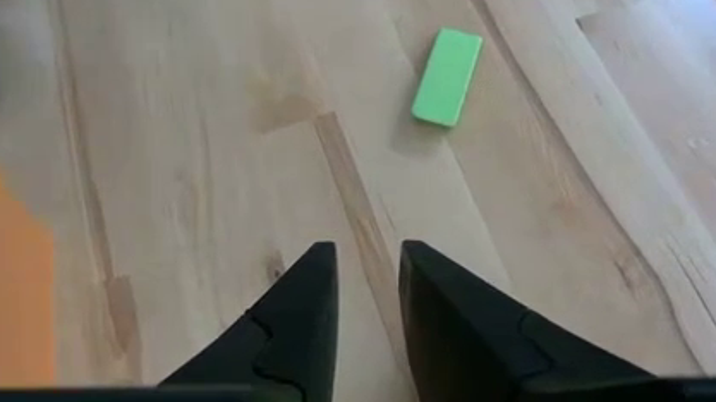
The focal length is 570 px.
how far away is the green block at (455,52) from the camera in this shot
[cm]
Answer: 27.0
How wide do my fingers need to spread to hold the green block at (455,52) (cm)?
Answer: 2.1
